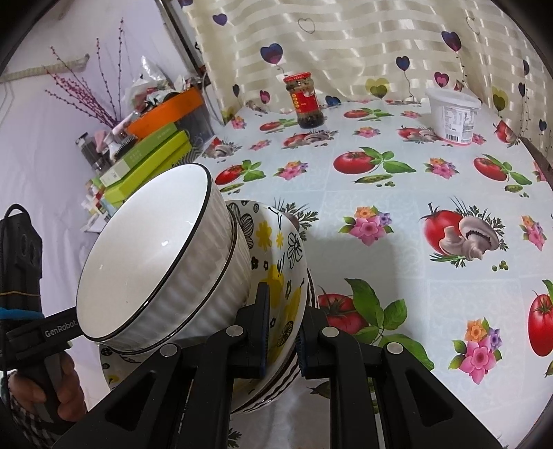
1. Tell me the distance between the camera and the spot at [302, 222].
1) 45 cm
2) 26 cm
2
2. Tell me the distance between the camera and the spot at [427, 136].
1) 30 cm
2) 14 cm
3) 63 cm
1
3. Tell me the distance between the camera and the spot at [117, 205].
1) 24 cm
2) 46 cm
2
